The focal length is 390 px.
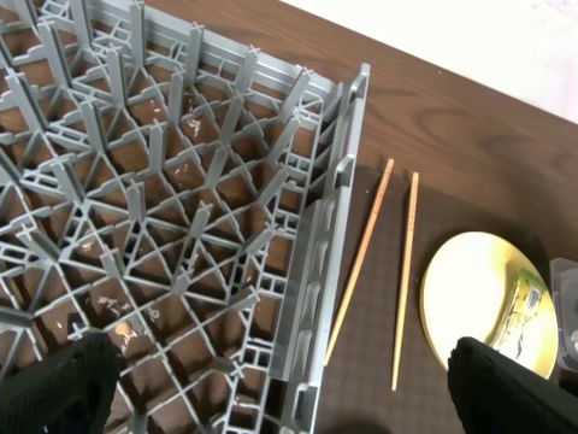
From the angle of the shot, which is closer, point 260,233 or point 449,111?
point 260,233

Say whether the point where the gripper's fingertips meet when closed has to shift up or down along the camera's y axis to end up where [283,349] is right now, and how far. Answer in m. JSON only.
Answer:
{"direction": "down", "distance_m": 0.079}

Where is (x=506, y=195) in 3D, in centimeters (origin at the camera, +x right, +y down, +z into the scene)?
(29.3, -2.8, 53.0)

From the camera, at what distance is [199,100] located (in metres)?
0.404

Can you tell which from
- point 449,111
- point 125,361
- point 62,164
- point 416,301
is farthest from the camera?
point 449,111

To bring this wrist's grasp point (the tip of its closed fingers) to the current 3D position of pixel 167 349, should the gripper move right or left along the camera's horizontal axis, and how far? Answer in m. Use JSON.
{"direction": "left", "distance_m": 0.099}

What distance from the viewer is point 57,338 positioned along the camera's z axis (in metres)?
0.310

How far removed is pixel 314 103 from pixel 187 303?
10.29 inches

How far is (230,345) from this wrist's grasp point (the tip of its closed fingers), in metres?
0.271

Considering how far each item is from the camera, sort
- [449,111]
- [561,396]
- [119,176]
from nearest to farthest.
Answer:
[561,396] → [119,176] → [449,111]

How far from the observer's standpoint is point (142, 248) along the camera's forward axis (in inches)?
13.61

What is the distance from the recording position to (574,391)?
458mm

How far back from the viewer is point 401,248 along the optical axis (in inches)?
17.46

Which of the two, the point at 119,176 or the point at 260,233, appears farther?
the point at 119,176

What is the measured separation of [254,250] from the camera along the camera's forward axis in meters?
0.354

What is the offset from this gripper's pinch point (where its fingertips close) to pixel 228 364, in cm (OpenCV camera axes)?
(-5.0, 9.3, 24.1)

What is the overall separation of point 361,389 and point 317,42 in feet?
1.356

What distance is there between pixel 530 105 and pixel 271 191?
486 millimetres

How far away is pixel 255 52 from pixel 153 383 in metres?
0.301

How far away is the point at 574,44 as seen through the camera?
49.9 cm

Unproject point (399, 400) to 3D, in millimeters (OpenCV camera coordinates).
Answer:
(109, 182, 388)

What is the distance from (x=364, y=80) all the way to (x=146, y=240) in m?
0.254

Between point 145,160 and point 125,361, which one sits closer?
point 125,361

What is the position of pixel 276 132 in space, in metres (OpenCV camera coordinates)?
(-0.014, -0.093, 0.427)

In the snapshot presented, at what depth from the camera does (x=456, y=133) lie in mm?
536

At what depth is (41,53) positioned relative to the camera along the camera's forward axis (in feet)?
1.201

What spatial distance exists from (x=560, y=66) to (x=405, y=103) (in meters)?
0.223
